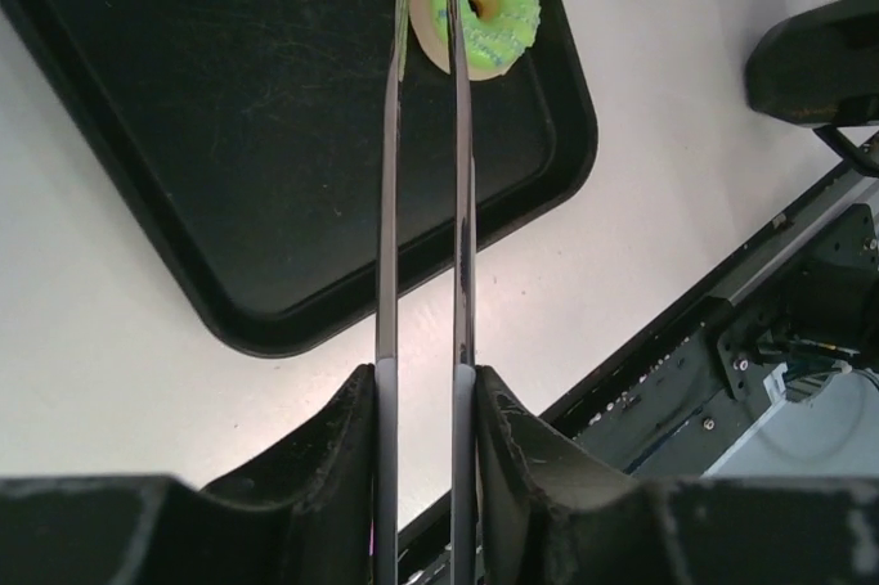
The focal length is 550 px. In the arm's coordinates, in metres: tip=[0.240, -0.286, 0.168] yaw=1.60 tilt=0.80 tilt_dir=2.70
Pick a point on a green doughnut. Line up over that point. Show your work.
Green doughnut: at (499, 32)
Spot straight below the gripper: (302, 294)
Offset right in the picture ~ 0.097 m
Offset up in the picture ~ 0.131 m
Picture right, in the arm's axes = (cos(yaw), sin(yaw)) = (cos(1.60), sin(1.60)) = (-0.029, 1.000)
Picture up, in the arm's axes = (-sin(yaw), cos(yaw)) = (-1.000, -0.029)
Move = offset right * picture right + offset up * picture up = 0.097 * (-0.029, 1.000) + 0.131 * (-1.000, -0.029) = (-0.134, 0.093) m
Goal = tip + move = (0.240, -0.286) + (-0.134, 0.093) = (0.106, -0.193) m
Distance to move = sqrt((-0.134)**2 + 0.093**2) = 0.163 m
Lined up already (within 0.02 m)? 0.163 >= 0.02, so no
